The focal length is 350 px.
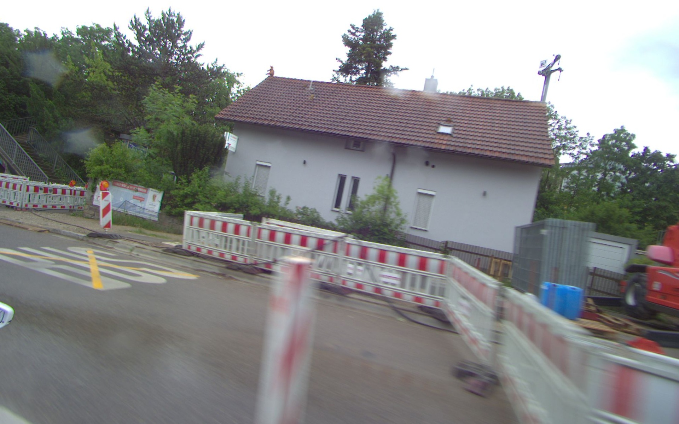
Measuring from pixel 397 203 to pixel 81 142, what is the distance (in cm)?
2016

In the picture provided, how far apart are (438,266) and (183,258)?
605 centimetres

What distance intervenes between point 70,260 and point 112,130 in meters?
23.7

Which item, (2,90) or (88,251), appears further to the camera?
(2,90)

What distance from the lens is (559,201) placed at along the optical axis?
1548 inches

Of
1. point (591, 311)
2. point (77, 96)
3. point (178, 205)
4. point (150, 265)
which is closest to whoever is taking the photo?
point (150, 265)

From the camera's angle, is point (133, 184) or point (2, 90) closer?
point (133, 184)

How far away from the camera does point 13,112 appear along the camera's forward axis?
73.4 ft

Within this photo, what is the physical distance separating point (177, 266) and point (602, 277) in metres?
12.6

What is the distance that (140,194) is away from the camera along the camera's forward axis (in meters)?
14.2

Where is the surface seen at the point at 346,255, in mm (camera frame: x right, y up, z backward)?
(105, -678, -7131)

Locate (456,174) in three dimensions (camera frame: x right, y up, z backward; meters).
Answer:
(4.39, 1.72, -13.34)

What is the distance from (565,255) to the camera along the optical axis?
758cm

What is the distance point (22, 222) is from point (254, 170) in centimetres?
814

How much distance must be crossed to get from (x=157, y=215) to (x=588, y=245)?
14330mm

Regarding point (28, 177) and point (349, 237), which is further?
point (28, 177)

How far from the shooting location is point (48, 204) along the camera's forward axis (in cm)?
1497

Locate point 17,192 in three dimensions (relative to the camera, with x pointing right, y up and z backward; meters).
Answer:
(-12.95, 1.13, -13.96)

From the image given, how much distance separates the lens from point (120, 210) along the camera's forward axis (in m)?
14.4

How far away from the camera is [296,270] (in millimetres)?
7520

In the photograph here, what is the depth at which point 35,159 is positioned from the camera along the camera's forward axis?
20.2m

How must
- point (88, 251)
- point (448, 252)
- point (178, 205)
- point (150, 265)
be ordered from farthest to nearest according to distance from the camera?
1. point (178, 205)
2. point (448, 252)
3. point (88, 251)
4. point (150, 265)

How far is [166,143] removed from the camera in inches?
573
